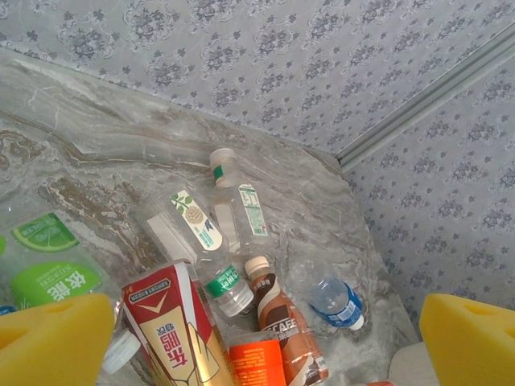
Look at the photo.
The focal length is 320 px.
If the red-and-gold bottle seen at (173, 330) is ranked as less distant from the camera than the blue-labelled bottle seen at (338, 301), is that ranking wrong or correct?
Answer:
correct
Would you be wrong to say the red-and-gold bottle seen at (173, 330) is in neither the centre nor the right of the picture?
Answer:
no
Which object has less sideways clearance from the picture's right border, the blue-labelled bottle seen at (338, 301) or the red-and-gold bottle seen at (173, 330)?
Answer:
the blue-labelled bottle
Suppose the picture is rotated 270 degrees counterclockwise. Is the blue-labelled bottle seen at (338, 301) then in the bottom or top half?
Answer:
bottom
